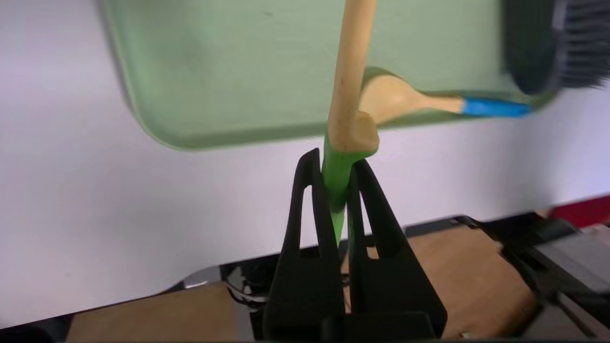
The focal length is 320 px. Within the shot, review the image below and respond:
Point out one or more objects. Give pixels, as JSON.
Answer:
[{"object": "green handle", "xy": [336, 166]}]

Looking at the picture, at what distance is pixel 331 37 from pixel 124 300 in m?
0.304

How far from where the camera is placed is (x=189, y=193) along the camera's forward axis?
0.855 feet

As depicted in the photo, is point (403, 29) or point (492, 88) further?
point (492, 88)

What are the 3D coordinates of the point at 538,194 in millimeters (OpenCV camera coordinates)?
(324, 32, 434)

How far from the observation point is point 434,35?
246 millimetres

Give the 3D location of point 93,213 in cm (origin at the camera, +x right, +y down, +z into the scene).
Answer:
(-16.5, 3.3, 24.3)

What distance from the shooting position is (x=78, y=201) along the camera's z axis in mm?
234

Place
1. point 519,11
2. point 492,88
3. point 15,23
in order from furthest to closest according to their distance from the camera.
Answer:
point 492,88
point 519,11
point 15,23

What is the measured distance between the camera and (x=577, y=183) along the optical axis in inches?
17.80

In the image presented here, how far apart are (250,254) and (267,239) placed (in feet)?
0.084

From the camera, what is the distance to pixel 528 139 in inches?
14.08

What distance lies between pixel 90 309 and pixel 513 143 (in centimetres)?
47.3

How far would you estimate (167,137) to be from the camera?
222 millimetres

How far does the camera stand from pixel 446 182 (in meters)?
0.356

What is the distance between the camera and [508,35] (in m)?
0.249

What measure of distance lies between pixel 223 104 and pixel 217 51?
3.7 centimetres

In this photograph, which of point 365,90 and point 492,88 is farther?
point 492,88
